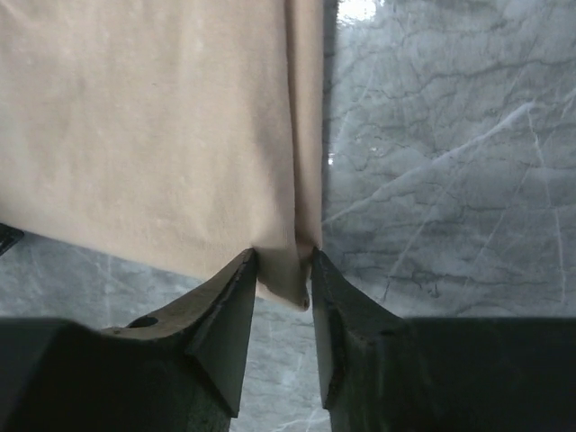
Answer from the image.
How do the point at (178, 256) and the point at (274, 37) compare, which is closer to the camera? point at (274, 37)
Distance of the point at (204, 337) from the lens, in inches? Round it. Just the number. 3
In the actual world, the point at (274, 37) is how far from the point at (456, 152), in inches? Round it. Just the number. 3
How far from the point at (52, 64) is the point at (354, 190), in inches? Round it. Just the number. 6
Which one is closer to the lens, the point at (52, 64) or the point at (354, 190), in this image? point at (354, 190)
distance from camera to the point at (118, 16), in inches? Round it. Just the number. 5
